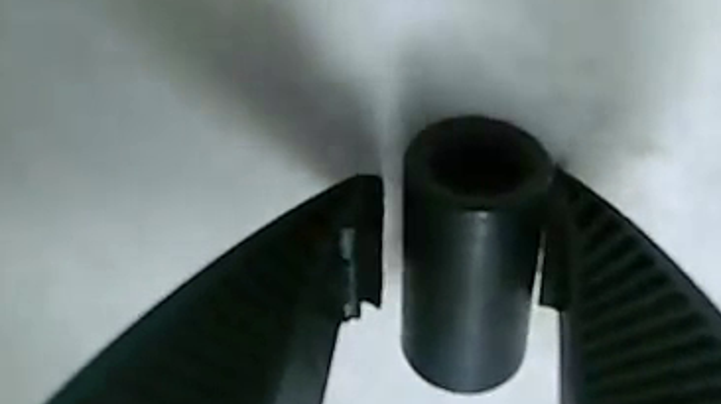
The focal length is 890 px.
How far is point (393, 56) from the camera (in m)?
0.137
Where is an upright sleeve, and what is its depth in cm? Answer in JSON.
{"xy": [475, 282], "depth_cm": 12.8}
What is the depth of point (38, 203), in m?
0.164
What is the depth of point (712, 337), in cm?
9.9
